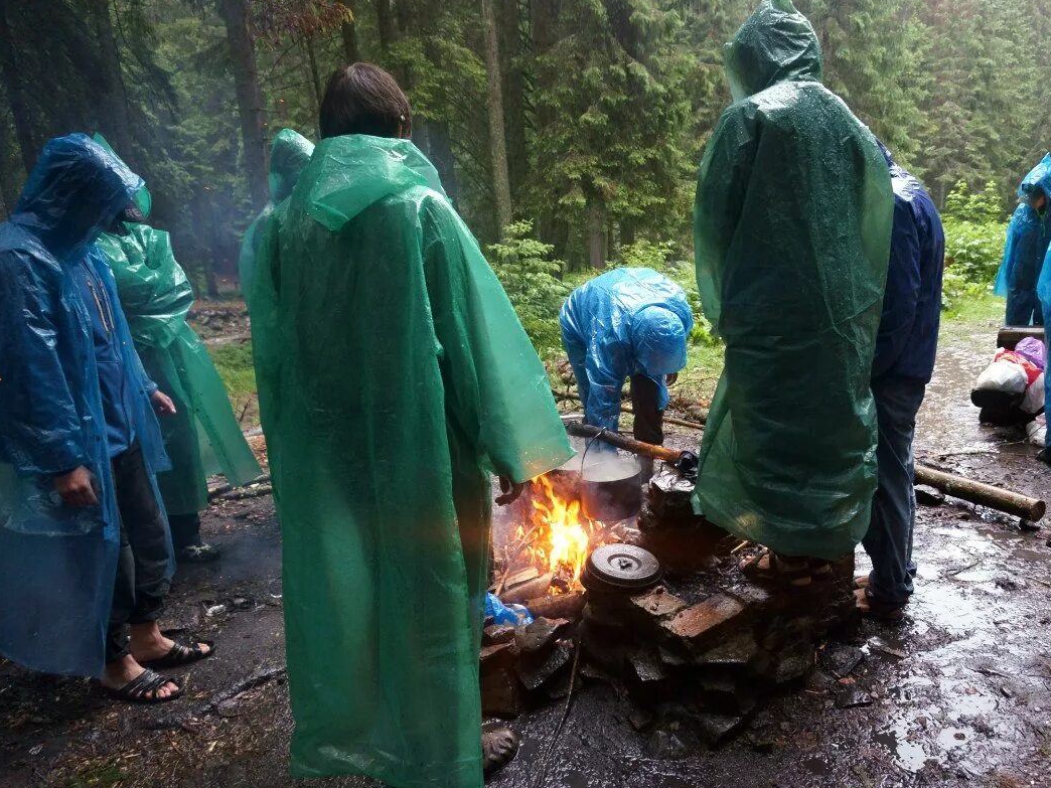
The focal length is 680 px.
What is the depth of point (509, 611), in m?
3.535
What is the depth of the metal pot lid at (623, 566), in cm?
325.8
